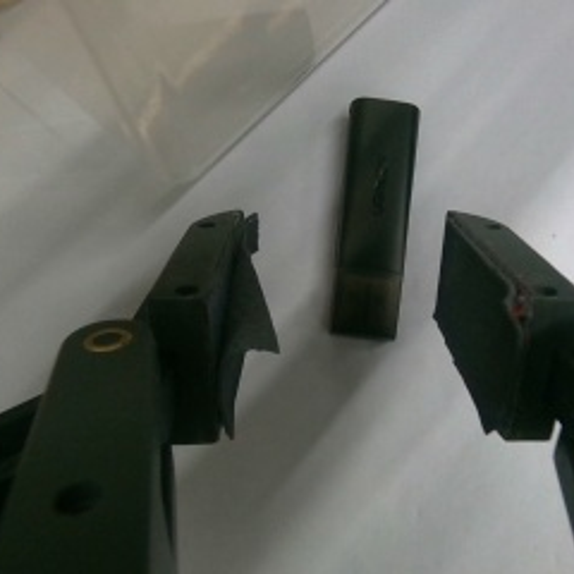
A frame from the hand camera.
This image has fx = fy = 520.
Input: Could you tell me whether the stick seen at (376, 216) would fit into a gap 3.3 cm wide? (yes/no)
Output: Yes.
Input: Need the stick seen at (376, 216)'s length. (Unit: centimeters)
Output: Approximately 6.0 cm.
